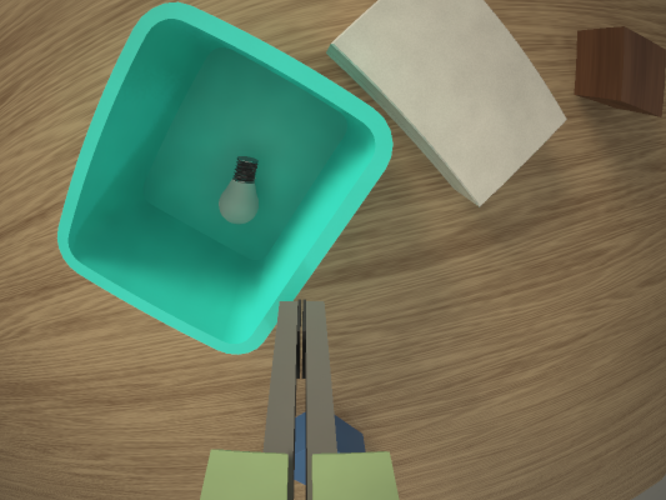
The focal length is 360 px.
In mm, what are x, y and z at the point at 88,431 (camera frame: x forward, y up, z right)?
(286, -191, -254)

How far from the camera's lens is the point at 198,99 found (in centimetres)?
17.5

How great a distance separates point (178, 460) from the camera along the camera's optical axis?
0.305 metres

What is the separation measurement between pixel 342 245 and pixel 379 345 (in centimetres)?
8.3

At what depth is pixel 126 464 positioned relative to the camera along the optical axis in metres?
0.310

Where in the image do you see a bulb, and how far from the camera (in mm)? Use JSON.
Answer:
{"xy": [240, 193], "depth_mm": 180}

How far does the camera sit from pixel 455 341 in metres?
0.259

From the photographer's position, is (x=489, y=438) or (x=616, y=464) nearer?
(x=489, y=438)

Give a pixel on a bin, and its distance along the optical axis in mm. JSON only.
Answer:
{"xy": [188, 158], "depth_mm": 188}

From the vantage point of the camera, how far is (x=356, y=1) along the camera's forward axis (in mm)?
163

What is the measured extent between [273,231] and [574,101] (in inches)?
8.42

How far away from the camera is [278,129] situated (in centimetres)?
18.6

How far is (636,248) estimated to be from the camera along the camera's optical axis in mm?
240

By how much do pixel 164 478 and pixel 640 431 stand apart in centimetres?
69.1

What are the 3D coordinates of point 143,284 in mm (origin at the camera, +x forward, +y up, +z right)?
(139, -14, -80)

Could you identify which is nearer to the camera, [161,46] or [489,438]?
[161,46]

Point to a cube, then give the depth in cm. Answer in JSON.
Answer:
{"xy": [620, 70], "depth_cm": 14.3}

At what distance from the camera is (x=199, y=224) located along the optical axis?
20.5cm

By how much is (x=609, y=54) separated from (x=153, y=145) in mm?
264

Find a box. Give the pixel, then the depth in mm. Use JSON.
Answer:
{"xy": [450, 78], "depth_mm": 149}

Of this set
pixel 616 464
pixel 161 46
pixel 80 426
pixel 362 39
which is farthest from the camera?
pixel 616 464
